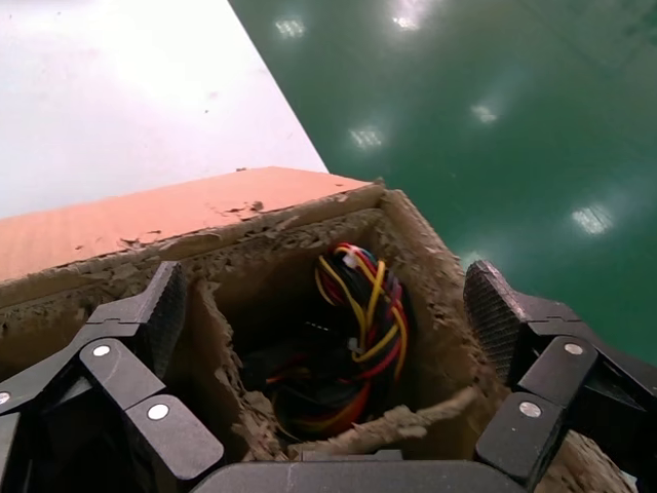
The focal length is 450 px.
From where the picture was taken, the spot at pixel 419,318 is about 0.220m away.
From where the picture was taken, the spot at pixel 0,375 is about 0.164m away.
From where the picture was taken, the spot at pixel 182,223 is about 0.197m away.
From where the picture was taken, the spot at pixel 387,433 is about 0.178m away.
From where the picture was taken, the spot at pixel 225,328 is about 0.186m away.
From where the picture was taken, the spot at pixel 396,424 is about 0.181m away.
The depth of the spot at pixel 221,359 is 0.185m.
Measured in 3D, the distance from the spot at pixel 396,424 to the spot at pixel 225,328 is 0.080m.
